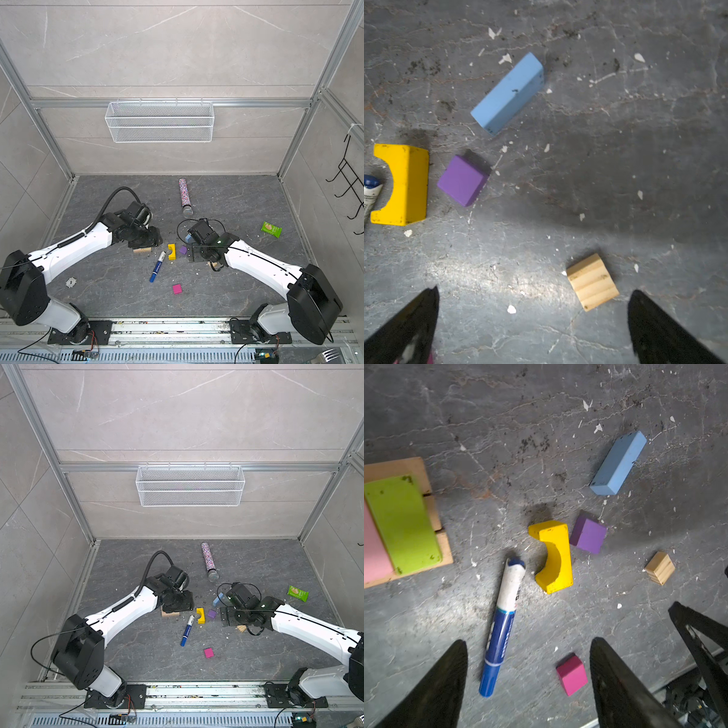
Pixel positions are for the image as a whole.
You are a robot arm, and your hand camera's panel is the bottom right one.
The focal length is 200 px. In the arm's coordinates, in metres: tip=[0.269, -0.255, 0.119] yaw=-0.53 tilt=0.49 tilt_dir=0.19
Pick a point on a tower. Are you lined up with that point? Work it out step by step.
Tower: at (374, 525)
Spot straight below the gripper: (484, 577)
Error right in the image ~ -0.073 m
Error up in the image ~ 0.052 m
Image right, in the arm's axes = (cos(yaw), sin(yaw)) = (cos(-0.53), sin(-0.53)) = (0.863, -0.506)
Image up, in the arm's axes = (-sin(yaw), cos(yaw)) = (0.506, 0.863)
Move = error right * image right + error up * image up = -0.073 * (0.863, -0.506) + 0.052 * (0.506, 0.863) = (-0.037, 0.082) m
Target = tip + move = (0.269, -0.255) + (-0.037, 0.082) = (0.232, -0.173) m
Length of the move = sqrt((-0.037)**2 + 0.082**2) = 0.090 m
Lined up (within 0.02 m)? 0.090 >= 0.02, so no
